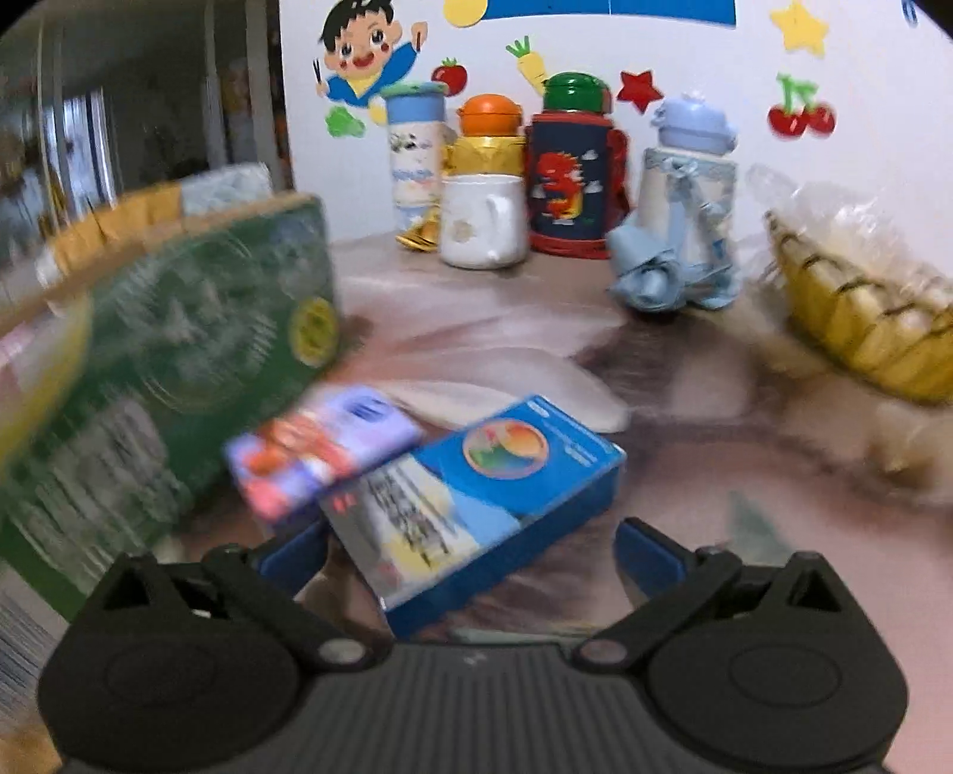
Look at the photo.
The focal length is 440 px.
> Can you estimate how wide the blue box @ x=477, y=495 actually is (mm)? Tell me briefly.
I'd estimate 52 millimeters.
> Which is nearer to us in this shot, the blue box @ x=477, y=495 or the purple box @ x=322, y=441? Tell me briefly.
Should be the blue box.
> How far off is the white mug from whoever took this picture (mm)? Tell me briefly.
Close to 366 millimeters.
